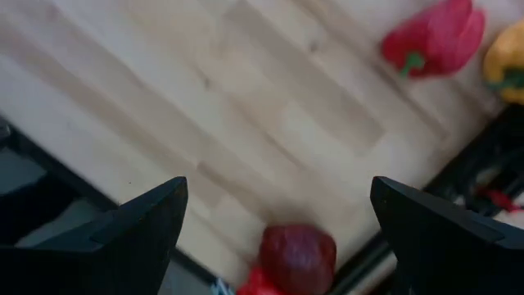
Can you see if the red pepper at (430, 46) is left of the fingertips? True or false? False.
Operator question: how far should I jog the arm left/right and up/down to center on the yellow pepper at (504, 56) in millimeters? Right 223 mm, up 49 mm.
Determine, in the wrist camera frame, whether the TCP must shift up or down to point straight at the red pepper at (430, 46). Up.
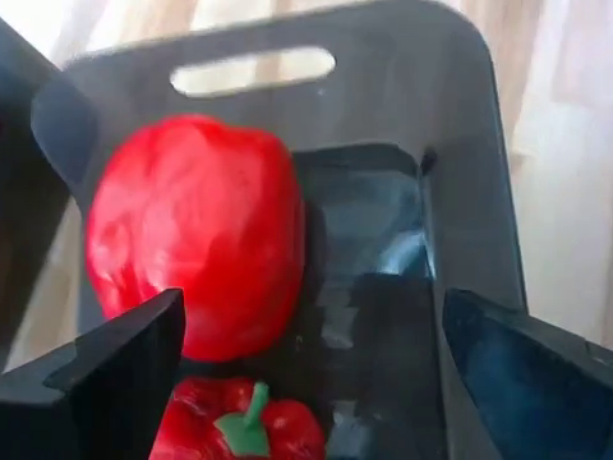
Can you see if the green stem at (257, 415) is left of the fingertips? True or false? True.
Operator question: how far should I jog the arm left/right and up/down to center on the red pepper at (222, 423) in millimeters? Left 30 mm, down 54 mm.
Determine, in the wrist camera frame, whether the TCP must shift up or down to point straight at the green stem at (257, 415). Down.
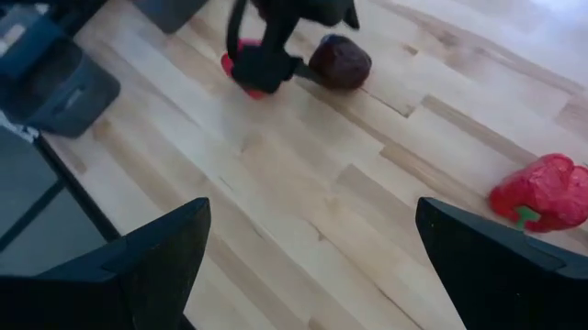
Can you see if the red pepper at (539, 197) is left of the fingertips? True or false? False.
